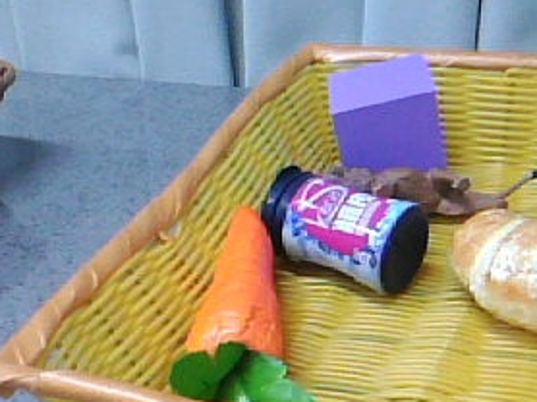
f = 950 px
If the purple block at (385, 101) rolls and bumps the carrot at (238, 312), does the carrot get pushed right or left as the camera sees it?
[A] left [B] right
A
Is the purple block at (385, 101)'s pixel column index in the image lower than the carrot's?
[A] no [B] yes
A
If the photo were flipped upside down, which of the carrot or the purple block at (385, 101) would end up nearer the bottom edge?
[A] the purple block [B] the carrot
A
